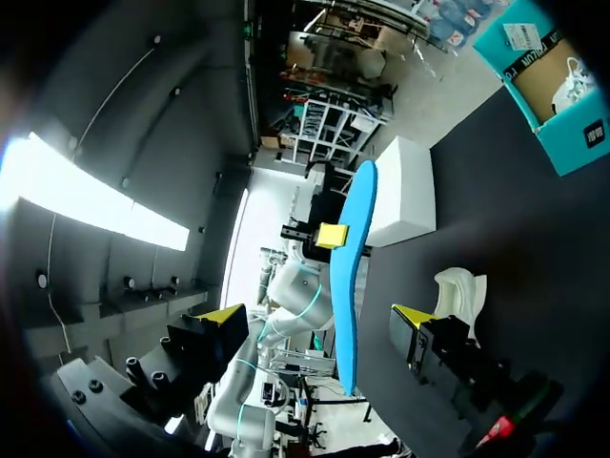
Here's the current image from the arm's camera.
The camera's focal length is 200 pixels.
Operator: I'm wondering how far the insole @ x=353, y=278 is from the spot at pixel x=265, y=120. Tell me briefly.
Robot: Best guess: 509 centimeters.
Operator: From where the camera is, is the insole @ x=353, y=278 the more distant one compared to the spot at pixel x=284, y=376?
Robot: No.
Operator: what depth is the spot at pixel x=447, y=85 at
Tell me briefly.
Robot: Looks like 133 centimeters.
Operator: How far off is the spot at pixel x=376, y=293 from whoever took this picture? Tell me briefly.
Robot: The spot at pixel x=376, y=293 sits about 83 centimeters away.
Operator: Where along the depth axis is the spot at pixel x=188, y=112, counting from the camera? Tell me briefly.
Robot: The depth is 234 centimeters.
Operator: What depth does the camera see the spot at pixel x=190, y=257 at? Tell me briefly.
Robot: 392 centimeters from the camera.
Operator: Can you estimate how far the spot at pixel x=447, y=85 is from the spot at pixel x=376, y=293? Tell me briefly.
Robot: Roughly 218 centimeters.
